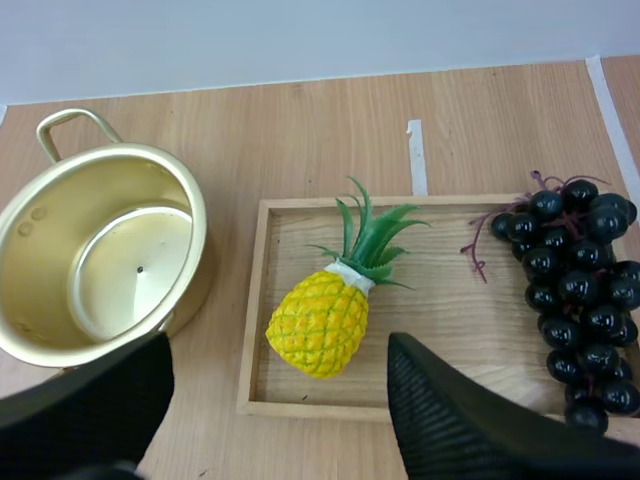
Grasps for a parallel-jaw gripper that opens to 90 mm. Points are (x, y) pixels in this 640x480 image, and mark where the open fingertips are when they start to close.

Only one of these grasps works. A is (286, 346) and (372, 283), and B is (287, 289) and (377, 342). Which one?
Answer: B

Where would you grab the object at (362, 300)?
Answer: [[311, 265], [389, 308]]

